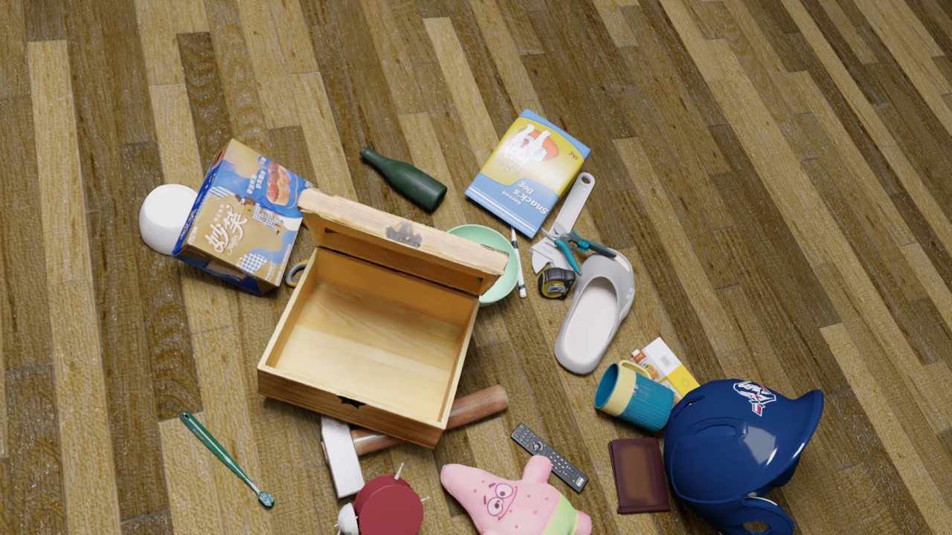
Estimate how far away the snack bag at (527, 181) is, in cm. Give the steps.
Edges: (560, 128), (498, 217)
Real size across the line of sight ~ 20.5 cm
Apparent size = sqrt((560 - 498)**2 + (217 - 128)**2) = 108 px
Focal length ~ 680 px
Distance from the camera = focal length * real size / apparent size = 680 * 20.5 / 108 = 129.1 cm
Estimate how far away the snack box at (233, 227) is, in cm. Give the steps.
Edges: (275, 161), (220, 278)
Real size across the line of sight ~ 20.8 cm
Apparent size = sqrt((275 - 220)**2 + (278 - 161)**2) = 129 px
Distance from the camera = focal length * real size / apparent size = 680 * 20.8 / 129 = 109.6 cm
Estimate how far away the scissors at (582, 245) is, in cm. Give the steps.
Edges: (552, 229), (613, 258)
Real size across the line of sight ~ 12.3 cm
Apparent size = sqrt((613 - 552)**2 + (258 - 229)**2) = 68 px
Distance from the camera = focal length * real size / apparent size = 680 * 12.3 / 68 = 123.0 cm
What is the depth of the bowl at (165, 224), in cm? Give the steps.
Edges: (183, 185), (154, 250)
Real size across the line of sight ~ 11.6 cm
Apparent size = sqrt((183 - 154)**2 + (250 - 185)**2) = 71 px
Distance from the camera = focal length * real size / apparent size = 680 * 11.6 / 71 = 111.1 cm
